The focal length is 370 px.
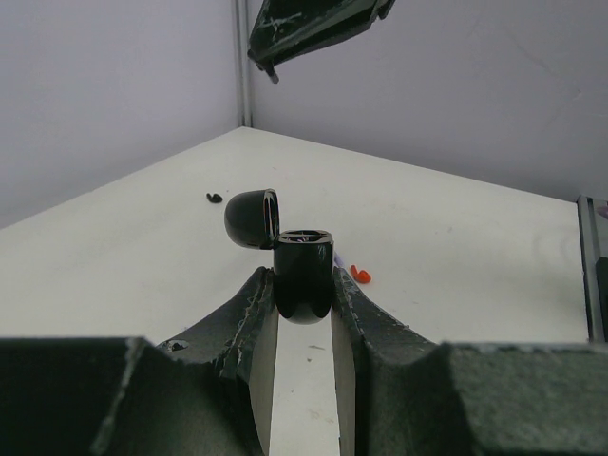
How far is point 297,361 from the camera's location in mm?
343

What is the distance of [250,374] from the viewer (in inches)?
3.05

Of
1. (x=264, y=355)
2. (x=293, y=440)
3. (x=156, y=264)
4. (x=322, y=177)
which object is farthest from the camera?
(x=322, y=177)

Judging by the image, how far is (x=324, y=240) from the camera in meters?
0.119

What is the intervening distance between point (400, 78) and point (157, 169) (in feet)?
1.594

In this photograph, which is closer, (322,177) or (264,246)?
(264,246)

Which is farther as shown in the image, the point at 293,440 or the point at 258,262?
the point at 258,262

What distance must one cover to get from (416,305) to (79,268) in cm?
39.6

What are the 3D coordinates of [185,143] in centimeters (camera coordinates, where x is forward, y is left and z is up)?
(77.8, 24.9, 18.4)

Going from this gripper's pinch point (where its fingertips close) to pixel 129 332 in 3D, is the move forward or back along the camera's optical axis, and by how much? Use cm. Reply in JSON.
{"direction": "forward", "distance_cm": 21.7}

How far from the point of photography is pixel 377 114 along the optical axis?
2.498ft

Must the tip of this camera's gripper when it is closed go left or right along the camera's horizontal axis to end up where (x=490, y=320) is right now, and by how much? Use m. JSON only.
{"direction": "right", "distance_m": 0.198}

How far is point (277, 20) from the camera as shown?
216 millimetres

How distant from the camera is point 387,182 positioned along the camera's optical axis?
660 mm

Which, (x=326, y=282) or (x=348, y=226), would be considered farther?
(x=348, y=226)

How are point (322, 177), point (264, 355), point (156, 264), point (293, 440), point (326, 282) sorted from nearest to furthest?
1. point (264, 355)
2. point (326, 282)
3. point (293, 440)
4. point (156, 264)
5. point (322, 177)

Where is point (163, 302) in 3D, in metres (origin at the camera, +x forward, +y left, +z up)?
(0.401, 0.152, -0.076)

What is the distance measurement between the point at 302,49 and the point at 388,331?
0.694 feet

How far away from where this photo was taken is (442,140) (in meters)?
0.722

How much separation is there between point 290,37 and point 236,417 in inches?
8.32

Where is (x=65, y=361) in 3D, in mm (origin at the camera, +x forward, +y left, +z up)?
(33, 22, -12)

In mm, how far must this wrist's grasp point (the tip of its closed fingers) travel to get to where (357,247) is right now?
353

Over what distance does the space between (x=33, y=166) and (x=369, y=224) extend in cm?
49.4

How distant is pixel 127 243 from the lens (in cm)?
48.7

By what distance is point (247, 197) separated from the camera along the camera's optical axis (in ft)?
0.406

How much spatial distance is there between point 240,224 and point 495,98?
2.208 feet

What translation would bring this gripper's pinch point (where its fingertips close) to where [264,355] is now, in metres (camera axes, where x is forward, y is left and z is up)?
(-0.050, 0.011, -0.015)
